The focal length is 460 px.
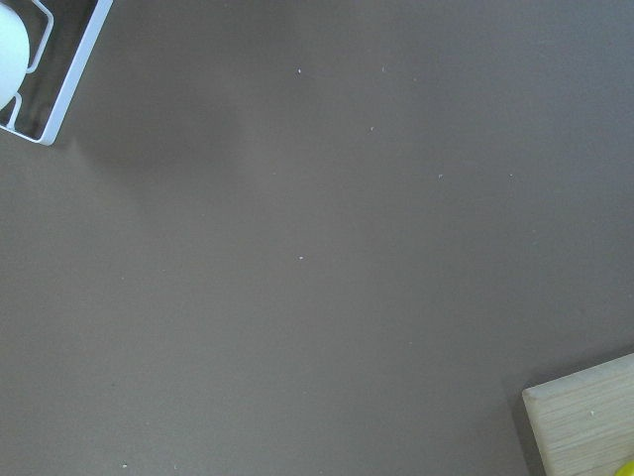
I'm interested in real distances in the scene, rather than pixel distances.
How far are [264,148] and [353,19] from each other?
0.362 ft

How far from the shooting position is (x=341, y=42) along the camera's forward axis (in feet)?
1.074

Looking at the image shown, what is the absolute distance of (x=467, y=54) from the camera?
1.075ft

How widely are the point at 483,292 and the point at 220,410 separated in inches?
8.31

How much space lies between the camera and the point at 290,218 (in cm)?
33.3

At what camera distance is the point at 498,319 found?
0.336 m

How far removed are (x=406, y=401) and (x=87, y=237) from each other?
0.856ft

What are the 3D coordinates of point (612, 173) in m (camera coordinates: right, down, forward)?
(0.213, -0.049, 0.331)

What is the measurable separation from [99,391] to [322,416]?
16.5 cm

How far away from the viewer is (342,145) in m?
0.330

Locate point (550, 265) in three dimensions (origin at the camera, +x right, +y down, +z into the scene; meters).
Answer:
(0.169, 0.018, 0.334)

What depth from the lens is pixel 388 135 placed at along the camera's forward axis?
0.330m

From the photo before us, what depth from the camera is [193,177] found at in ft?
1.087

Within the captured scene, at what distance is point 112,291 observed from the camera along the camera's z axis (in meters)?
0.335

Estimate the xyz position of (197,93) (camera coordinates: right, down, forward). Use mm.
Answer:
(-85, -105, 329)

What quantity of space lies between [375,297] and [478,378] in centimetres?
9.7

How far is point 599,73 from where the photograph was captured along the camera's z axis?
0.328 meters

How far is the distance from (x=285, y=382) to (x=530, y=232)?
20.8cm
